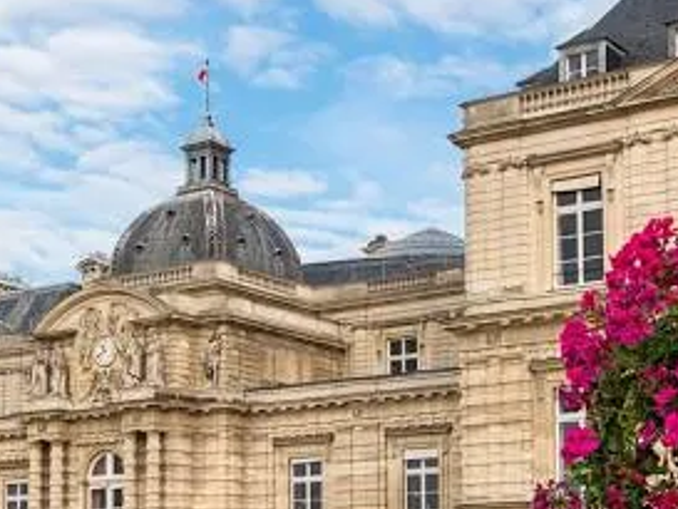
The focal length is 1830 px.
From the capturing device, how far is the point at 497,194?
32.4m

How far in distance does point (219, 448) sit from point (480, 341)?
36.9 ft

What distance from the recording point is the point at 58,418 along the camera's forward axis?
43.0 m

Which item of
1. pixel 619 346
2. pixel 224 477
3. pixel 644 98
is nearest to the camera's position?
pixel 619 346

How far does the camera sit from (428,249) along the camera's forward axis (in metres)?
51.0

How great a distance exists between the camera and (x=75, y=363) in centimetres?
4334

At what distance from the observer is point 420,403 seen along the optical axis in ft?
131

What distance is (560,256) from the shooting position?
104ft

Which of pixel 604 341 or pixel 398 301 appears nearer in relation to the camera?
pixel 604 341

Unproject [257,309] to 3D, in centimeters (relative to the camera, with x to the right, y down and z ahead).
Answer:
(-195, 131, 4380)

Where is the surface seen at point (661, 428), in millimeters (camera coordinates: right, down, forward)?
(1210, 651, 6841)

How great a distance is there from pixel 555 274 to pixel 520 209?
1.36 meters

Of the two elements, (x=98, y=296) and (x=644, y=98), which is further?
(x=98, y=296)

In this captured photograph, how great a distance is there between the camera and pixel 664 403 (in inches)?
263

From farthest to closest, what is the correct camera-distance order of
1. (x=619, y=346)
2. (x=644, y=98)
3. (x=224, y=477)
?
(x=224, y=477) > (x=644, y=98) > (x=619, y=346)

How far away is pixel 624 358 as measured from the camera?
7035 mm

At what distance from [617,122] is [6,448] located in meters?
22.8

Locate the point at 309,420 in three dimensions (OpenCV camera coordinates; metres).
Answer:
(-0.67, 3.76, 41.43)

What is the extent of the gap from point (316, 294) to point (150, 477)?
8.06 m

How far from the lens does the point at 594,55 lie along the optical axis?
1270 inches

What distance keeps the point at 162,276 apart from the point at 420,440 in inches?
327

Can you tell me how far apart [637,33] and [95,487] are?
1730 cm

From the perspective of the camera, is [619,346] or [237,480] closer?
[619,346]
